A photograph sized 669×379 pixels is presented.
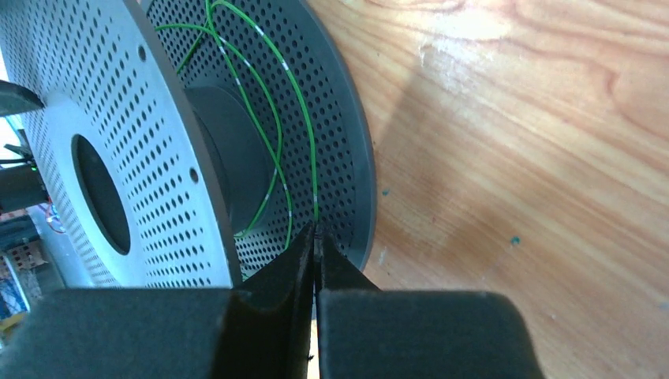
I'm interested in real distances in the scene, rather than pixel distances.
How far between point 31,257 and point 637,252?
1099 mm

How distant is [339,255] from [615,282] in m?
0.075

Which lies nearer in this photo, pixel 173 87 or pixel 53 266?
pixel 173 87

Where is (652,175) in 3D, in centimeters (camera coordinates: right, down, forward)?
(7.5, -0.3, 7.8)

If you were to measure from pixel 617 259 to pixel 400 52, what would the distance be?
8.4cm

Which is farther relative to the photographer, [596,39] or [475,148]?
[475,148]

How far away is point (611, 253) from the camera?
8.8 centimetres

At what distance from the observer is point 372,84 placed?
0.117m

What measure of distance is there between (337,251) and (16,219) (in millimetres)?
990

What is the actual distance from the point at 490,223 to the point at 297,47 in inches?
3.67

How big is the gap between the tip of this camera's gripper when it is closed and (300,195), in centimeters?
1.9

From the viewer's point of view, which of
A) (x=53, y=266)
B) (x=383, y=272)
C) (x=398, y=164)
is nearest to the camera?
(x=398, y=164)

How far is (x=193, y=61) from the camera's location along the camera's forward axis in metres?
0.175

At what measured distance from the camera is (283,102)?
0.144 metres

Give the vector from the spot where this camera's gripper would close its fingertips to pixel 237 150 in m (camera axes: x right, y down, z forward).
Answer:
(-0.039, -0.037, 0.015)

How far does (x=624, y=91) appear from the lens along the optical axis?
0.252 ft

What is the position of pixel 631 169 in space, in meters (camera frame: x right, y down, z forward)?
(0.072, -0.004, 0.080)

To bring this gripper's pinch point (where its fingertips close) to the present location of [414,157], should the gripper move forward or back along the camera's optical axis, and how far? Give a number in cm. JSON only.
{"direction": "back", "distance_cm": 3.3}

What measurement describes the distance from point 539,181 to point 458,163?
0.023 meters

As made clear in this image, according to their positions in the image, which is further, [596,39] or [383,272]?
[383,272]

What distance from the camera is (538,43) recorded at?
0.084 metres

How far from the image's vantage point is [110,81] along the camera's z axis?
102 mm

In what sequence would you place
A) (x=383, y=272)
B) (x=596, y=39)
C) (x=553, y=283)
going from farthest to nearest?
1. (x=383, y=272)
2. (x=553, y=283)
3. (x=596, y=39)

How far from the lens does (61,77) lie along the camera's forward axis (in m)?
0.126

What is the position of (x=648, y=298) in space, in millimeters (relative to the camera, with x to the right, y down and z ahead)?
(81, 28, 86)

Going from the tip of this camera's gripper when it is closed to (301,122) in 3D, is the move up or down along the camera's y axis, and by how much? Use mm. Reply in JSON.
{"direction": "up", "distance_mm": 47}

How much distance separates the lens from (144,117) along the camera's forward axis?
3.84 inches
